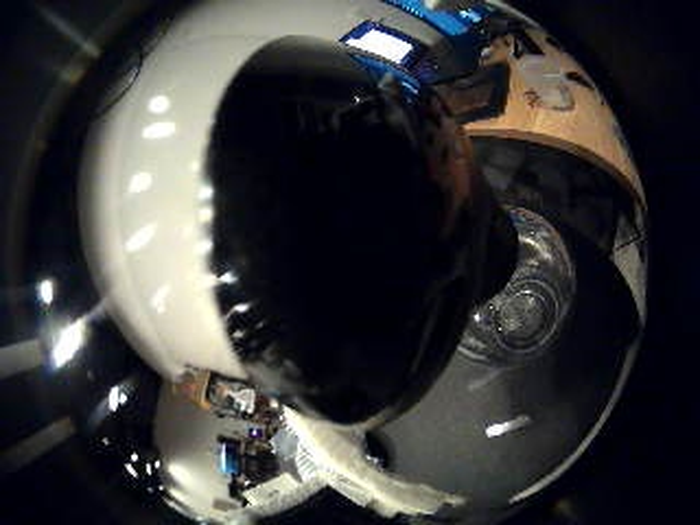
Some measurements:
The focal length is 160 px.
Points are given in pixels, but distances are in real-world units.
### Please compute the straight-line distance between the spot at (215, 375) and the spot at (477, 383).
It's about 275.4 cm.

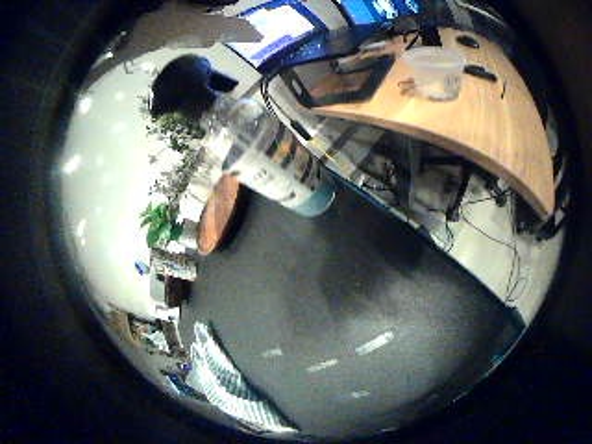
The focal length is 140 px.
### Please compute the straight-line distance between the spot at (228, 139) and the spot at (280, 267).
It's about 17.7 cm.

